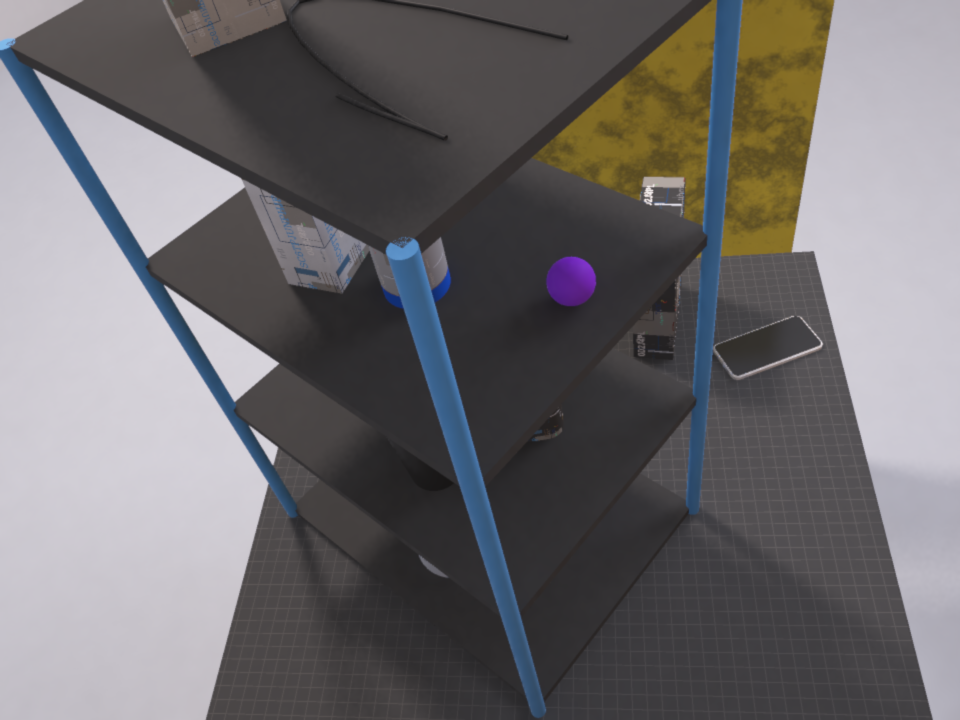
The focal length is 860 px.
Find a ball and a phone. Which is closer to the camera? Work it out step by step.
Ball: pixel (571, 281), depth: about 67.8 cm
Phone: pixel (767, 347), depth: about 123.4 cm
Compare the depths: 67.8 < 123.4
Closer to the camera: ball
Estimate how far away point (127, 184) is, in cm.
319.8
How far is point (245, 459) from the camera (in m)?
2.287
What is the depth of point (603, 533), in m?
1.080
